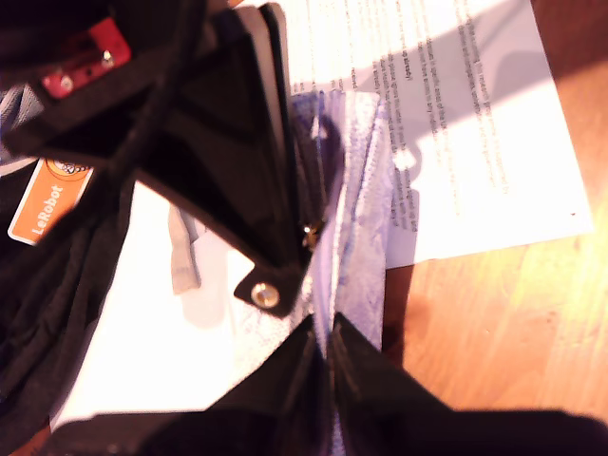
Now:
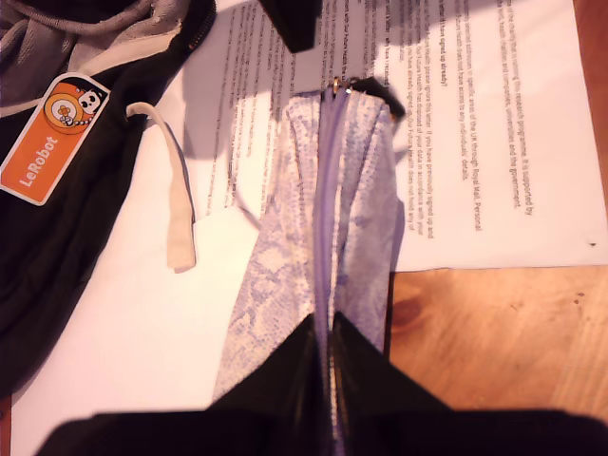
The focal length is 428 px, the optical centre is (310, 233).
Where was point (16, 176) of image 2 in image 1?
[28, 226]
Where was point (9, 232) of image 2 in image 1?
[29, 281]
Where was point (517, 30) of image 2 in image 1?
[473, 17]
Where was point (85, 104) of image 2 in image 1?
hidden
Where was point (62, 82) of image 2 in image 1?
hidden
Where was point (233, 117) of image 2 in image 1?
hidden
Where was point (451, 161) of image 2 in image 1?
[425, 152]
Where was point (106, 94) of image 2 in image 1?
hidden
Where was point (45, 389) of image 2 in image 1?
hidden
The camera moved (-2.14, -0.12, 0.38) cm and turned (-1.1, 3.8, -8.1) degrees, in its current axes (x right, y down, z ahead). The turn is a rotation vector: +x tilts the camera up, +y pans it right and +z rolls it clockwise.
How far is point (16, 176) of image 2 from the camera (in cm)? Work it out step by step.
Match in image 1: (28, 226)
Lens distortion: small
With the camera's turn undone = (28, 226) rotated by (1.1, -3.8, 8.1) degrees = (-10, 174)
Parallax in x = -10 − 16 = -26 px
Pixels from centre = -10 − 310 = -320 px
Depth = (focal length × move right − pixels from centre × move ahead) ÷ parallax = (428 × (-2.14) − (-320) × 0.38) ÷ (-26) = (-915.92 − (-121.6)) ÷ (-26) = -794.32 ÷ (-26) = 30.6 cm
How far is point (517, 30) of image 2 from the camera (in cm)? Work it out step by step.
Match in image 1: (473, 17)
Lens distortion: small
With the camera's turn undone = (473, 17) rotated by (1.1, -3.8, 8.1) degrees = (471, 35)
Parallax in x = 471 − 517 = -46 px
Pixels from centre = 471 − 310 = 161 px
Depth = (focal length × move right − pixels from centre × move ahead) ÷ parallax = (428 × (-2.14) − 161 × 0.38) ÷ (-46) = (-915.92 − 61.18) ÷ (-46) = -977.1 ÷ (-46) = 21.2 cm
